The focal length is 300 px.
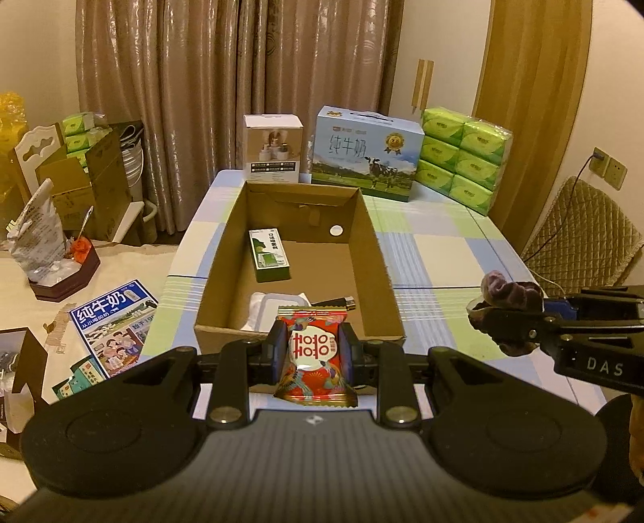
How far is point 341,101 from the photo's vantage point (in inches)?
58.69

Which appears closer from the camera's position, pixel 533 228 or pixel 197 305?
pixel 197 305

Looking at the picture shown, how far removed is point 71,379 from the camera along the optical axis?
0.51 meters

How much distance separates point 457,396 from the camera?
6.3 centimetres

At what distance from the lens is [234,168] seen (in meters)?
1.66

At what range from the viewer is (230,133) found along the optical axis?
1.50 m

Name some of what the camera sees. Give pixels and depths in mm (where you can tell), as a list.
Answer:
- white product box (273, 149): 673 mm
- open cardboard box (374, 258): 424 mm
- leaflet (110, 322): 578 mm
- white lidded container (269, 305): 380 mm
- padded chair (583, 229)
- checked cloth (442, 258): 616 mm

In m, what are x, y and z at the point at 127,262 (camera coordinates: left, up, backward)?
(0.636, -0.023, -0.886)

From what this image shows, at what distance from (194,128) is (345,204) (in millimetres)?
1347

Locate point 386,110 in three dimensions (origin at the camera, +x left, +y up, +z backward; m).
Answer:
(-0.403, 0.811, -1.498)

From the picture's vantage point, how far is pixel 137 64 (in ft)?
3.77

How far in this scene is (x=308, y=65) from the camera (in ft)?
4.34

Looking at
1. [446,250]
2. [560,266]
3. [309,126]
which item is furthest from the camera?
[309,126]

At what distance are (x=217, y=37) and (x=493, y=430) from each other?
169.9cm

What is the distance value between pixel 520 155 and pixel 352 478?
114.7 centimetres

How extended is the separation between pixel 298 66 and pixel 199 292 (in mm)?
1358

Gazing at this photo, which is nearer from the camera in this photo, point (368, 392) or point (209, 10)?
point (368, 392)

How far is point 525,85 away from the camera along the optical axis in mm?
673
